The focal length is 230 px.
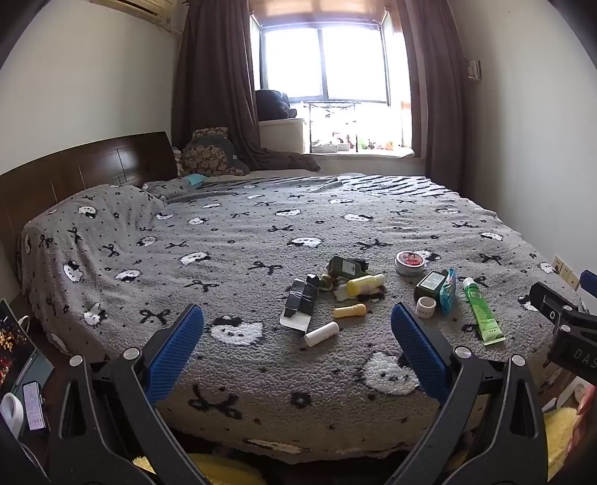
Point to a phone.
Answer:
(34,406)

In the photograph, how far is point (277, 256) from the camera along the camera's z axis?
0.580 meters

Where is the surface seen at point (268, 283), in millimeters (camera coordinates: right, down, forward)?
(-65, 91, 473)

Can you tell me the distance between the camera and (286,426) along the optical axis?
0.769 feet

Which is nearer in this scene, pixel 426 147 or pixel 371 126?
pixel 426 147

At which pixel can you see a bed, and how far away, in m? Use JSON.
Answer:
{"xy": [231, 238], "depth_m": 0.696}

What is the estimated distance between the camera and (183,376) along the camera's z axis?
0.885 ft

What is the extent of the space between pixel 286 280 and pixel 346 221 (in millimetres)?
349

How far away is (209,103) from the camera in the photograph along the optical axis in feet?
5.165

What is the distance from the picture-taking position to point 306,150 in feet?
6.181

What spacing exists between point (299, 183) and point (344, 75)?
1.761 metres

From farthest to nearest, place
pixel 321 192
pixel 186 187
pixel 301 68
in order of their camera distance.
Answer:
1. pixel 301 68
2. pixel 186 187
3. pixel 321 192

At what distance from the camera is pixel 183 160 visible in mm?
1643

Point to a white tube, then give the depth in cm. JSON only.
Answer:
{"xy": [321, 332], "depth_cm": 32.2}

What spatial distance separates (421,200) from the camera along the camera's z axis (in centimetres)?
88.9

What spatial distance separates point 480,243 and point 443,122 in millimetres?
1424

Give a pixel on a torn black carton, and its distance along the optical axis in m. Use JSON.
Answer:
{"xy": [302, 302], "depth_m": 0.364}

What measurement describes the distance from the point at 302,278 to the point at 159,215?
2.733 feet

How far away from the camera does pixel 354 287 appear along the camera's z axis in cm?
40.4

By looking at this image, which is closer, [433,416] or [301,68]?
[433,416]

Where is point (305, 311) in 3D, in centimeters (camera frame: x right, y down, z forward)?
(0.9, 11.2, 35.2)
